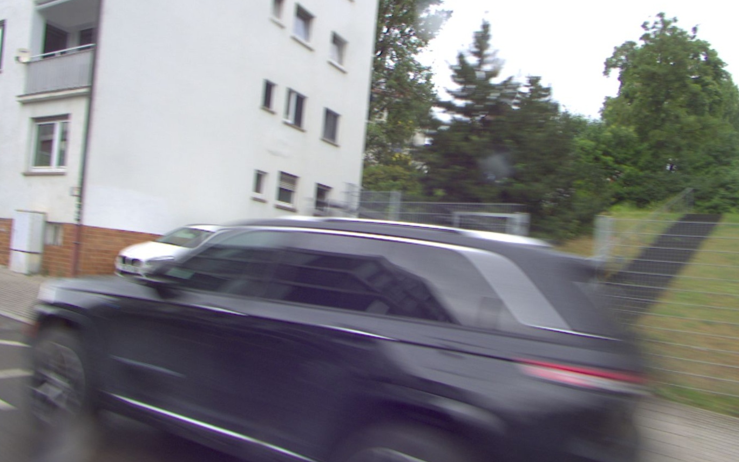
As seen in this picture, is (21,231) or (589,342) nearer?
(589,342)

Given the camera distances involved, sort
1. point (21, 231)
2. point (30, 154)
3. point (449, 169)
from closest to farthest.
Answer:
point (449, 169) → point (21, 231) → point (30, 154)

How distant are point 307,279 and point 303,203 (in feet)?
53.7

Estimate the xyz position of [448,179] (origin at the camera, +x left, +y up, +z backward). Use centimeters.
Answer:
(-187, 114, -1268)

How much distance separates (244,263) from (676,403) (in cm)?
647

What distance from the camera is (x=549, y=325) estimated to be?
7.98 feet

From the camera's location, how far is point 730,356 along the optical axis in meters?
9.22

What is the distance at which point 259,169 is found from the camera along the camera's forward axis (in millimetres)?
17247

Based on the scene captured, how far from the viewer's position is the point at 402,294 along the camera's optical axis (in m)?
2.80

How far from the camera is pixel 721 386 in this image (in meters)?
8.17

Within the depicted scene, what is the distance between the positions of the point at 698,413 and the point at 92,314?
7.25 meters

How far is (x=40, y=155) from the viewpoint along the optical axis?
14368 millimetres

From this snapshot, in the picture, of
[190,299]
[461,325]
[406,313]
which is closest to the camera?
[461,325]

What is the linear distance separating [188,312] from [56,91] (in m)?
12.3

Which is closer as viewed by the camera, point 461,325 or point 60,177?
point 461,325

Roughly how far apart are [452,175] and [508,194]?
198 centimetres

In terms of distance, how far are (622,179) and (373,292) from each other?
35.5m

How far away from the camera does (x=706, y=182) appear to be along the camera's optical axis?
33.1 meters

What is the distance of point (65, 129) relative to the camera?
594 inches

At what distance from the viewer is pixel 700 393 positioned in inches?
309

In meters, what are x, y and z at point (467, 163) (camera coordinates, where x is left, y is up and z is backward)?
(-2.47, 1.60, -13.56)

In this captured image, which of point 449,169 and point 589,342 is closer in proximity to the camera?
point 589,342

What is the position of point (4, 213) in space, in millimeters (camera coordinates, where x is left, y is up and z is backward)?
(9735, 421, -14248)
